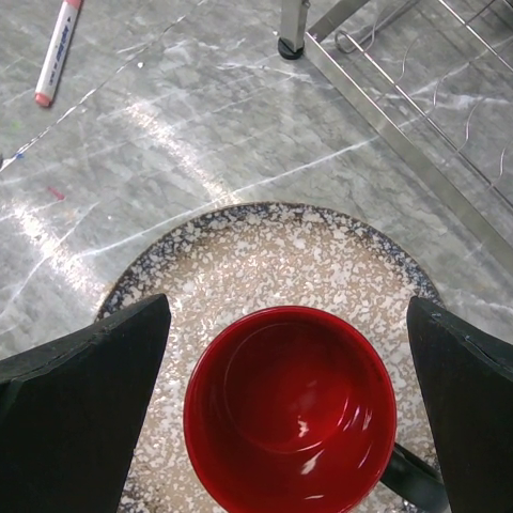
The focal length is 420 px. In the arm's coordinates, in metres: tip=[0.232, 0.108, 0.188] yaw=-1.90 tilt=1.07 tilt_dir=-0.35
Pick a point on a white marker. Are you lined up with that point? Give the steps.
White marker: at (47, 86)
Where the gripper would land if lowered vertically: (286, 314)
Offset right in the image ≈ -0.200 m
Offset up in the image ≈ 0.190 m
Image right, in the arm's axes = (cos(yaw), sin(yaw)) = (cos(-1.90), sin(-1.90)) = (-0.323, -0.946)
Image up, in the arm's axes = (-sin(yaw), cos(yaw)) = (0.946, -0.323)
Move = offset right · image right + offset up · image up = -0.200 · (-0.323, -0.946) + 0.190 · (0.946, -0.323) = (0.244, 0.128) m
Target = tip + move = (0.232, 0.108) + (0.244, 0.128) = (0.476, 0.236) m
Distance to move = √(0.244² + 0.128²) = 0.276 m
Lined up (within 0.02 m)? 0.276 ≥ 0.02, so no
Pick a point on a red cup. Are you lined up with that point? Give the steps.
Red cup: at (291, 416)
Where the gripper would land if lowered vertically: (286, 314)
Offset right in the image ≈ 0.003 m
Offset up in the image ≈ -0.065 m
Image right, in the arm's axes = (cos(yaw), sin(yaw)) = (cos(-1.90), sin(-1.90)) = (-0.323, -0.946)
Image up, in the arm's axes = (-sin(yaw), cos(yaw)) = (0.946, -0.323)
Move = offset right · image right + offset up · image up = 0.003 · (-0.323, -0.946) + (-0.065) · (0.946, -0.323) = (-0.062, 0.018) m
Target = tip + move = (0.232, 0.108) + (-0.062, 0.018) = (0.170, 0.126) m
Distance to move = √((-0.062)² + 0.018²) = 0.065 m
Lined up (within 0.02 m)? 0.065 ≥ 0.02, so no
